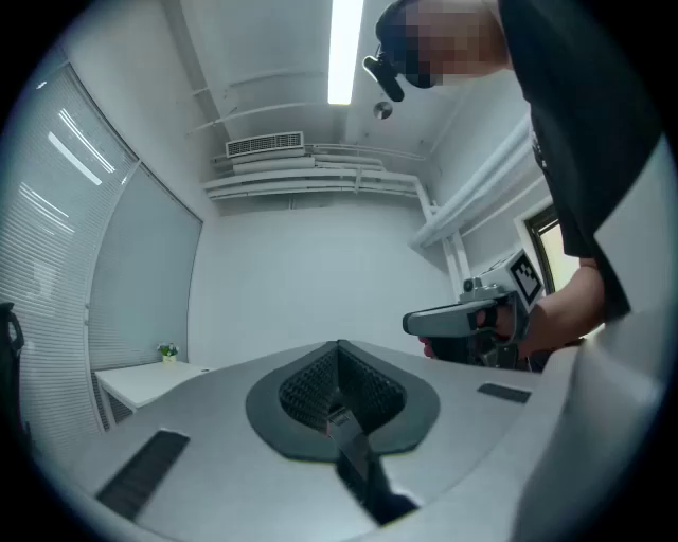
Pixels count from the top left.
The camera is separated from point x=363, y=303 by 1861 mm.
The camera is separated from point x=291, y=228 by 2070 mm.
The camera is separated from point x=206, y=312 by 1580 mm.
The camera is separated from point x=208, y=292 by 1662 mm.
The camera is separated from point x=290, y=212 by 2148 mm.
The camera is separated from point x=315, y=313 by 1771 mm.
